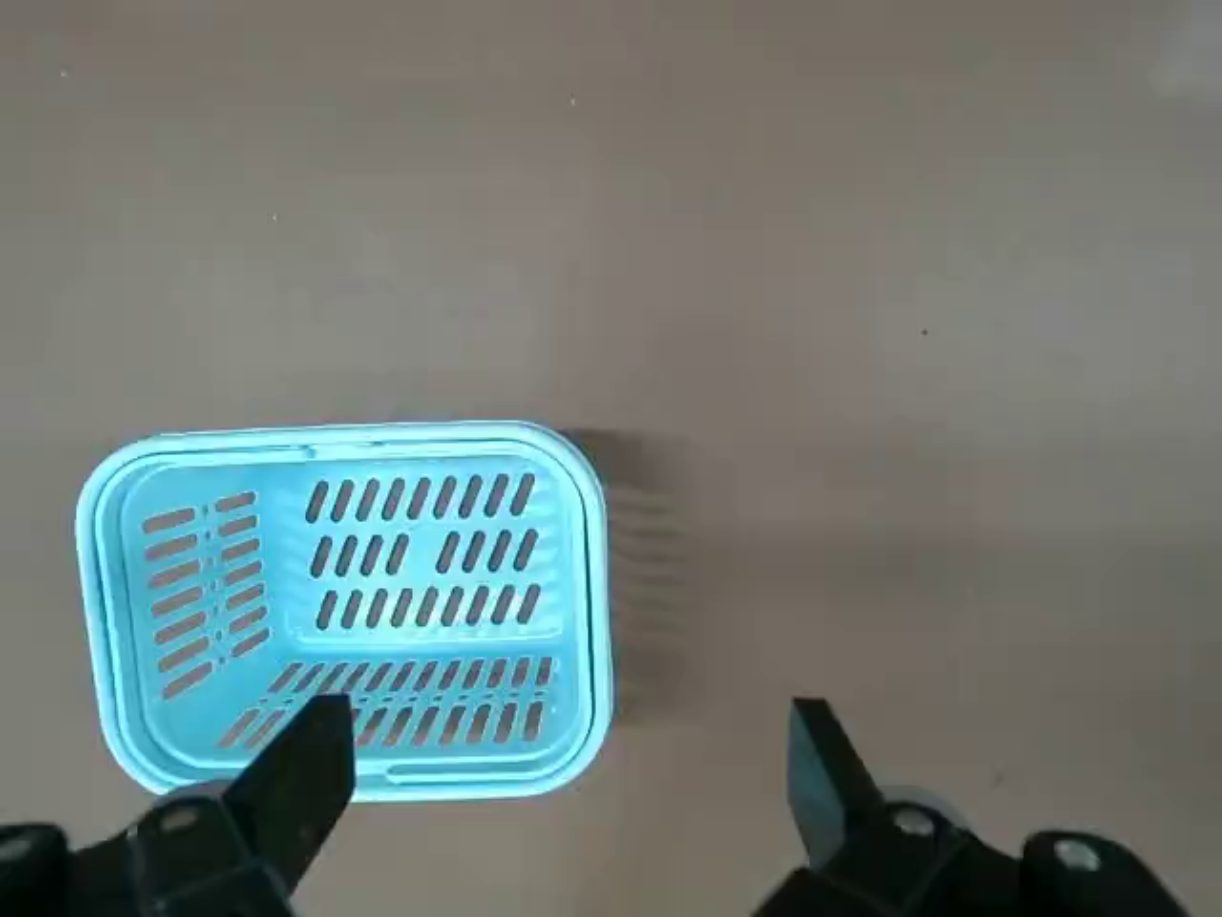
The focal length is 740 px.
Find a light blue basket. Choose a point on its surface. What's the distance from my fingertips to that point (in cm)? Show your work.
Where the fingertips would meet: pixel (575, 709), depth ~ 15.6 cm
Light blue basket: pixel (346, 442), depth ~ 43.8 cm
Forward = object depth - fingertip depth = 43.8 - 15.6 = 28.2 cm
Right of the fingertips ~ -15.0 cm
Down from the fingertips ~ -6.7 cm
Distance = sqrt(forward**2 + right**2 + down**2) = sqrt(28.2**2 + (-15.0)**2 + (-6.7)**2) = 32.6 cm
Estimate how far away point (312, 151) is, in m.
0.592
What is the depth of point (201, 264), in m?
0.605
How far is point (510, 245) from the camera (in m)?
0.598
